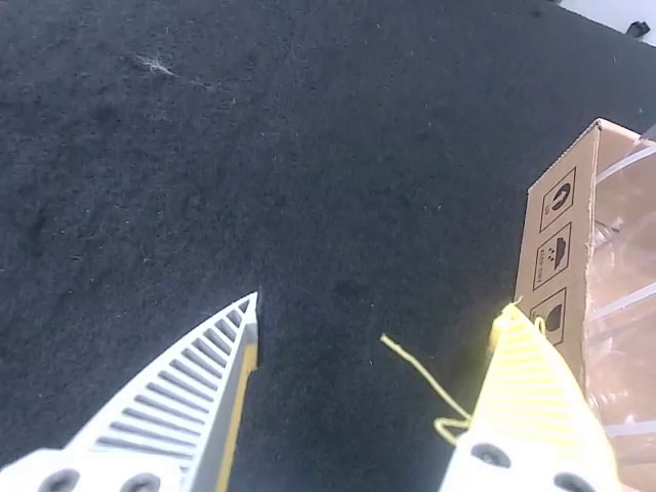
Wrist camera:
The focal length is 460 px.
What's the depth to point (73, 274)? 18 cm
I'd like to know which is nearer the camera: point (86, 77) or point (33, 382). Point (33, 382)
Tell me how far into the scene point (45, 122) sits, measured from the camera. 22 cm
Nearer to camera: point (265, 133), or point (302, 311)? Point (302, 311)
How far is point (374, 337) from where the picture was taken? 19 cm
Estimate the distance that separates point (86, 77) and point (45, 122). 4 cm
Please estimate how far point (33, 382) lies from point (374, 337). 13 cm
